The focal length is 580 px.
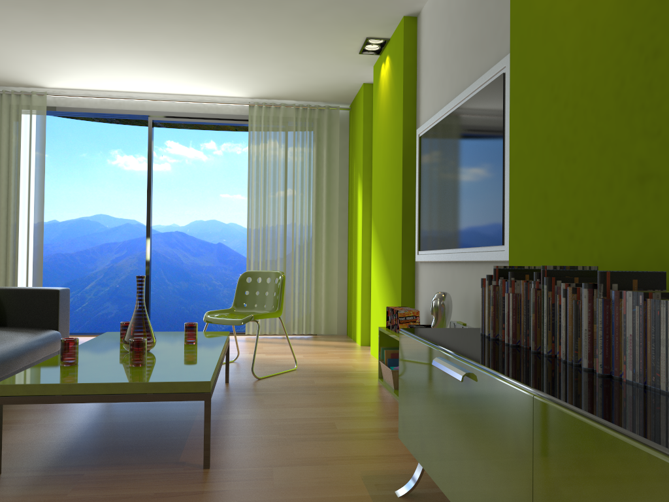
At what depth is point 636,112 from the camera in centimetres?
161

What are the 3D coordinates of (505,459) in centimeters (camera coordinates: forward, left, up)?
(123, -36, -44)

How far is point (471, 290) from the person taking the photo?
3.11 m

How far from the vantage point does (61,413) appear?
10.2 feet

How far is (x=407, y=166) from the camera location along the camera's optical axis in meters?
4.22

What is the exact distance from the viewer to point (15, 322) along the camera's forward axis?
3.99 metres

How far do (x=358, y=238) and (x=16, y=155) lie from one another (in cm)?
372

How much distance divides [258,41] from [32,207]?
3132 mm

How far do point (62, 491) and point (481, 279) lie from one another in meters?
1.66

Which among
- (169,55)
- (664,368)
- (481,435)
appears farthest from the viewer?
(169,55)

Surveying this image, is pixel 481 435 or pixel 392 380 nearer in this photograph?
pixel 481 435

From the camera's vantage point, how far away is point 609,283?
1305 millimetres

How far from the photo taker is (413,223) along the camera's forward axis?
4.21m

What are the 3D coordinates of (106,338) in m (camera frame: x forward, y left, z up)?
(3.55, 1.39, -0.53)

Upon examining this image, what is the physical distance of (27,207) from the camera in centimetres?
612

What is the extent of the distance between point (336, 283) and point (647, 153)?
5036 millimetres

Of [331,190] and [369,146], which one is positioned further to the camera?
[331,190]

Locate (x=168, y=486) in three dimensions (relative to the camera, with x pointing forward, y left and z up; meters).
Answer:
(2.11, 0.61, -0.86)

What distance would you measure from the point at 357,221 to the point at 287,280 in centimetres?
106

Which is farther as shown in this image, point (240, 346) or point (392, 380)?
point (240, 346)

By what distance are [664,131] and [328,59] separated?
403cm

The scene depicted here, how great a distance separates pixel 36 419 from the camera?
2986mm

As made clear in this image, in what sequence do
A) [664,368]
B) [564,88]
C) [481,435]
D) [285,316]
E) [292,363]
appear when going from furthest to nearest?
1. [285,316]
2. [292,363]
3. [564,88]
4. [481,435]
5. [664,368]
